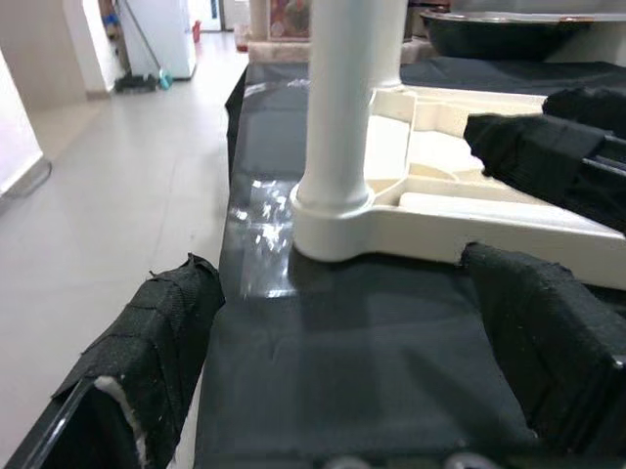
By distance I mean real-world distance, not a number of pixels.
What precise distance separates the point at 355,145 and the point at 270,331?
11.7 cm

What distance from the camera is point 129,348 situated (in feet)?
0.21

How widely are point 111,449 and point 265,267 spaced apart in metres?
0.20

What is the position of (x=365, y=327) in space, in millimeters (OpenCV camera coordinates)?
(26, 54, 216)

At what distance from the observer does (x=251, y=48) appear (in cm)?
102.2

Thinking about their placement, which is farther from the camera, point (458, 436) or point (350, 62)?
point (350, 62)

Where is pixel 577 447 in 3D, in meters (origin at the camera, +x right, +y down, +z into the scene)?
(0.042, 0.036, 0.064)

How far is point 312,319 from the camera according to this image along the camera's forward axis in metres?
0.22

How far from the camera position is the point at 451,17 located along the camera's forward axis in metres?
0.89

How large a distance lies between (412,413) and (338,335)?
0.05 metres

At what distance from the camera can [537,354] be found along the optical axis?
0.07 metres

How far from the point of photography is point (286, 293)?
0.24 meters

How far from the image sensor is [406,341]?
209 millimetres

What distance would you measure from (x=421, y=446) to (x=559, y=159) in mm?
126

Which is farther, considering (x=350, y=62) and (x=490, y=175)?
(x=350, y=62)

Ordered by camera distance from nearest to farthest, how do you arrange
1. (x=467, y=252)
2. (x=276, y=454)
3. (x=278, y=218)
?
(x=467, y=252)
(x=276, y=454)
(x=278, y=218)

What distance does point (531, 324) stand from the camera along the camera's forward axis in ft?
0.25

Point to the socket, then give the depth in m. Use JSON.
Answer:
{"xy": [333, 225], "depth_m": 0.247}
